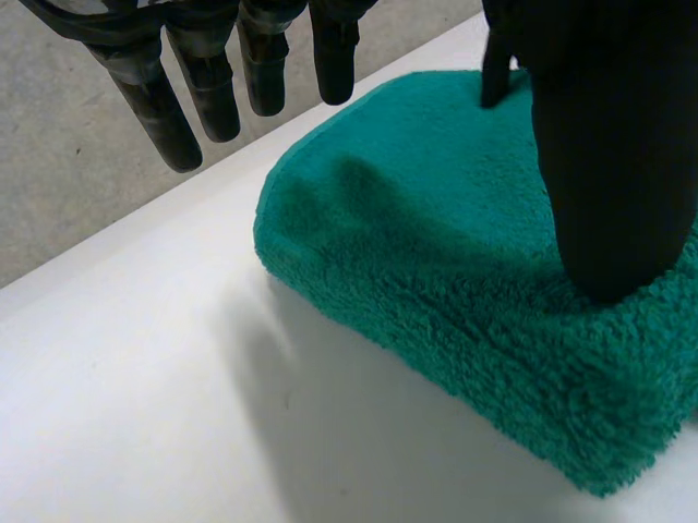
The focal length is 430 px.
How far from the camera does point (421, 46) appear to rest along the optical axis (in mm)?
725

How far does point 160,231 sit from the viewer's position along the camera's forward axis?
47.2 centimetres

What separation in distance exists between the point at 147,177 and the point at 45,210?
133mm

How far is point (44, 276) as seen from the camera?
0.514 meters

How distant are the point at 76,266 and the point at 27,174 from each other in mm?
152

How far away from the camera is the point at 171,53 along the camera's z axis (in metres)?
0.564

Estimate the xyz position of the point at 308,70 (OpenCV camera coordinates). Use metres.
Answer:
(-0.064, -0.299, 0.652)

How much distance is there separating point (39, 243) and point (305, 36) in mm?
472

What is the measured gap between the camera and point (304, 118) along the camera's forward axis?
63.7 cm

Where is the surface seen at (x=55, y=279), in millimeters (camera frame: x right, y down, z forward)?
(-338, 16, 486)

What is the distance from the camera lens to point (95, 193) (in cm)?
57.4

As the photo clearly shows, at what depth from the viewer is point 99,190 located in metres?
0.575

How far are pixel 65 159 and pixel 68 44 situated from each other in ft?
0.452

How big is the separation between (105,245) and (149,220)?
0.060 metres

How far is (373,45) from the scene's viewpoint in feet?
2.257

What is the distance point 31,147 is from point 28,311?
22.4 centimetres

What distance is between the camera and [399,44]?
70.8cm

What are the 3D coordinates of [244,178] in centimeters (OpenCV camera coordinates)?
(-12.6, -10.5, 51.3)
